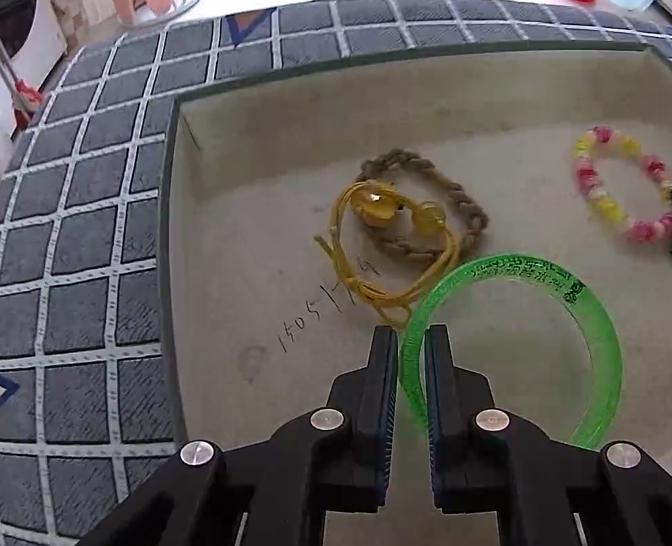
distance camera to pixel (x=272, y=360) (metres): 0.148
pixel (x=332, y=293) distance to camera (metres): 0.158
range to pixel (x=69, y=403) (metres): 0.145
pixel (x=360, y=178) depth estimate (metres): 0.176
